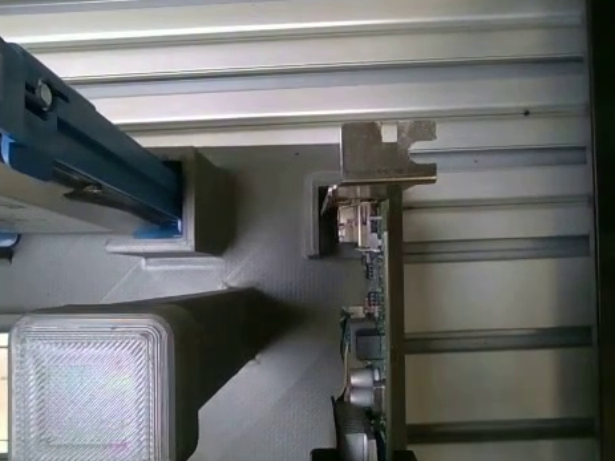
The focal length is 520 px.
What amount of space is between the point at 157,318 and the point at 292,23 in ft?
0.621

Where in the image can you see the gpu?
(388,314)

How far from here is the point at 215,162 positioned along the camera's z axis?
0.763ft

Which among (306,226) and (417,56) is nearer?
(306,226)

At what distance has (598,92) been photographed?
0.209 m

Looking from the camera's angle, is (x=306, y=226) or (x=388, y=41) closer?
(x=306, y=226)

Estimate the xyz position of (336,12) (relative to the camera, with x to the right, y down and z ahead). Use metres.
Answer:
(0.013, -0.098, 0.241)

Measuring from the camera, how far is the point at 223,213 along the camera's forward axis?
223 mm

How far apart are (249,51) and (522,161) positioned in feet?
0.432

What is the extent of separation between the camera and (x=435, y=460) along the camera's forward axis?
220mm

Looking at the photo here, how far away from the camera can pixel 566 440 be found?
217 mm

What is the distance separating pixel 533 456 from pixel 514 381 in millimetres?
33

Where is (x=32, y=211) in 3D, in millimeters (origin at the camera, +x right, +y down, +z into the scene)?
(-87, -6, 168)

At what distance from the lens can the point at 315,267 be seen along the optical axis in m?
0.224

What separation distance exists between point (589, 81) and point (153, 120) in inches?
7.33

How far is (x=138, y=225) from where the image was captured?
7.59 inches

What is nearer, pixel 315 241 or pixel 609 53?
pixel 315 241

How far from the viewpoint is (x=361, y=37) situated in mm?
239
